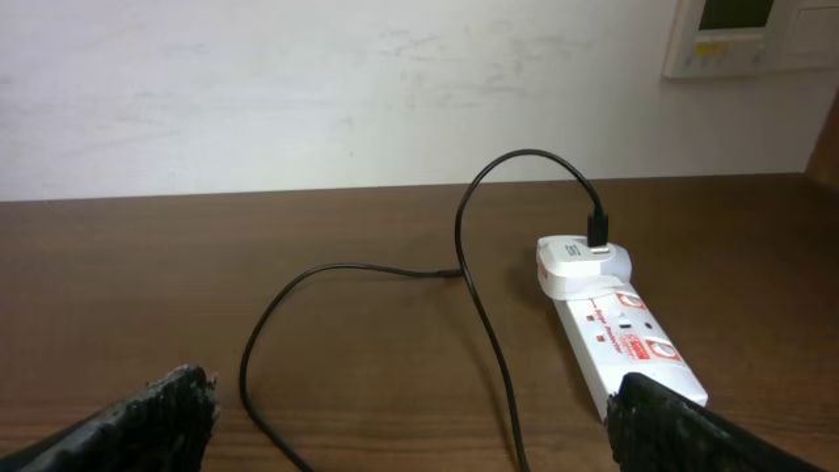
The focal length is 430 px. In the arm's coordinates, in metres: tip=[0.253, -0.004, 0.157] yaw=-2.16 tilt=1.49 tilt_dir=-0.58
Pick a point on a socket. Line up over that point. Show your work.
Socket: at (616, 333)
Going straight down, the gripper lands: below the picture
Offset right in the picture ≈ 0.137 m
Offset up in the picture ≈ 0.169 m
Picture right, in the arm's axes = (cos(yaw), sin(yaw)) = (cos(-2.16), sin(-2.16)) = (-0.556, -0.831)
Picture up, in the arm's axes = (-sin(yaw), cos(yaw)) = (0.831, -0.556)
Move = offset right * picture right + offset up * picture up = 0.137 * (-0.556, -0.831) + 0.169 * (0.831, -0.556) = (0.064, -0.208) m
New position = tip + move = (0.253, -0.004) + (0.064, -0.208) = (0.317, -0.212) m
Length of the move = sqrt(0.064^2 + (-0.208)^2) = 0.218 m
Lined up to begin with (within 0.02 m)? 0.218 >= 0.02, so no
